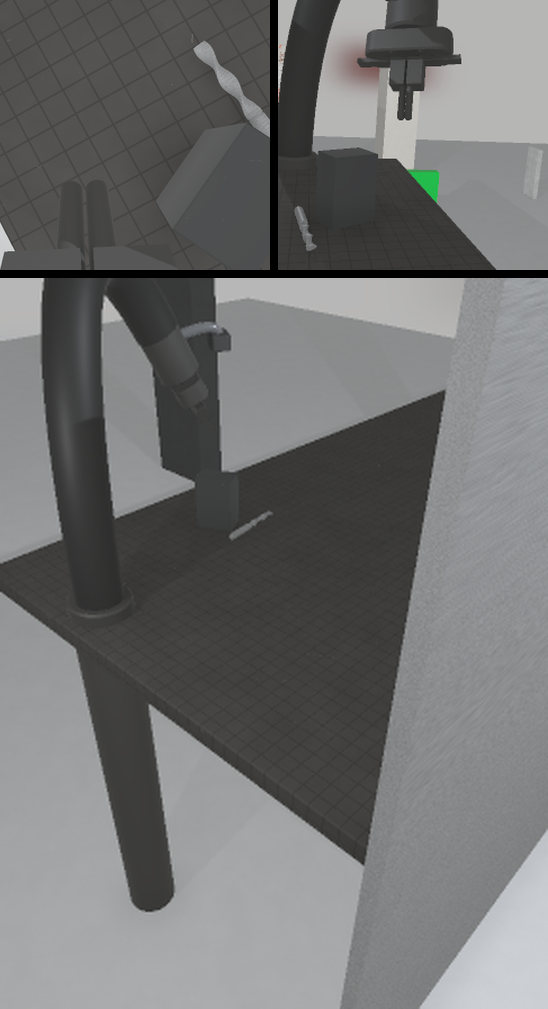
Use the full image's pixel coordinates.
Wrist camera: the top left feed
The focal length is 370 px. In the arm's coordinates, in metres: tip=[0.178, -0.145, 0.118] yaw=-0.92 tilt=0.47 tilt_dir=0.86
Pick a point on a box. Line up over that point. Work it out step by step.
Box: at (238, 194)
Going straight down, the gripper lands at: (103, 167)
Gap right in the picture ≈ 0.065 m
Gap up in the picture ≈ -0.010 m
Picture right, in the arm's axes = (cos(yaw), sin(yaw)) = (cos(-0.92), sin(-0.92)) = (0.606, -0.796)
Picture up, in the arm's axes = (-sin(yaw), cos(yaw)) = (0.796, 0.606)
Move = gap right × picture right + gap up × picture up = 0.065 × (0.606, -0.796) + (-0.010) × (0.796, 0.606) = (0.031, -0.058) m
Target = tip + move = (0.178, -0.145) + (0.031, -0.058) = (0.209, -0.203) m
Length of the move = √(0.031² + (-0.058)²) = 0.066 m
Lined up before moving (within 0.02 m)? 0.066 ≥ 0.02, so no
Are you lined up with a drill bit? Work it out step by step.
Drill bit: at (236, 91)
Going straight down, the gripper lands at: (103, 167)
Gap right in the picture ≈ 0.091 m
Gap up in the picture ≈ 0.047 m
Picture right, in the arm's axes = (cos(yaw), sin(yaw)) = (cos(-0.92), sin(-0.92)) = (0.606, -0.796)
Picture up, in the arm's axes = (-sin(yaw), cos(yaw)) = (0.796, 0.606)
Move = gap right × picture right + gap up × picture up = 0.091 × (0.606, -0.796) + 0.047 × (0.796, 0.606) = (0.093, -0.044) m
Target = tip + move = (0.178, -0.145) + (0.093, -0.044) = (0.271, -0.189) m
Length of the move = √(0.093² + (-0.044)²) = 0.103 m
Lined up (within 0.02 m)? 0.103 ≥ 0.02, so no
